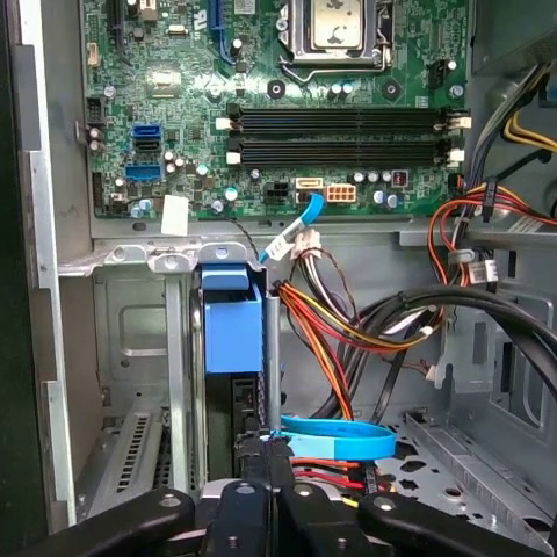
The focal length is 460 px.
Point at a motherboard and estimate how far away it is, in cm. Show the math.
Location: (241, 107)
Edge pixels: (86, 109), (463, 109)
Size in the image = 463 − 86 = 377 px
Physical size ≈ 24.3 cm
Distance from the camera = focal length × physical size / size in the image = 460 × 24.3 / 377 = 29.6 cm
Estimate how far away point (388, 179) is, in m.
0.30
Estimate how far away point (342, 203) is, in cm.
31.0
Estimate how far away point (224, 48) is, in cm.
29.3
